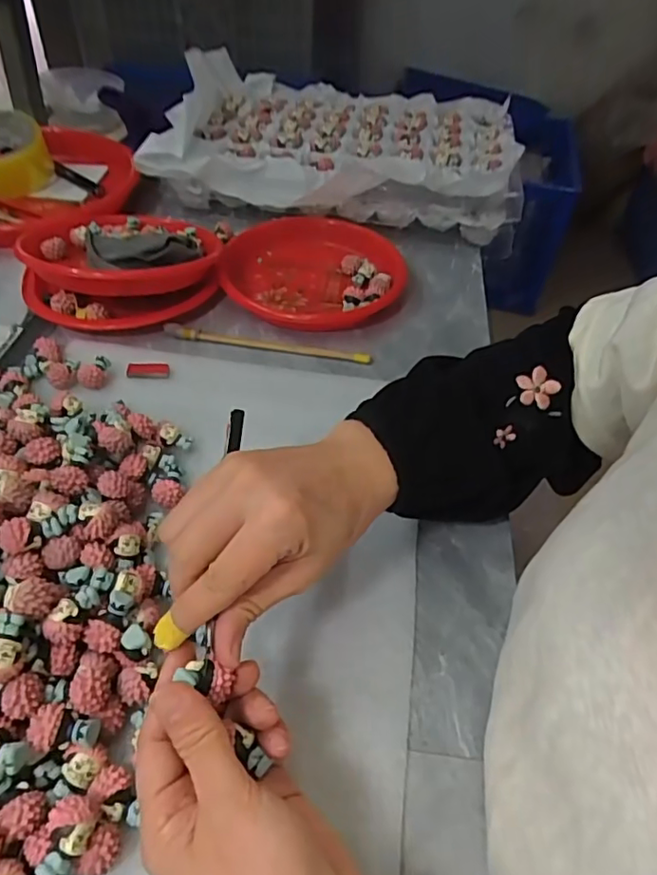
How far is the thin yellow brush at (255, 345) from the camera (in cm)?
49.6
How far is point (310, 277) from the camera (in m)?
0.545
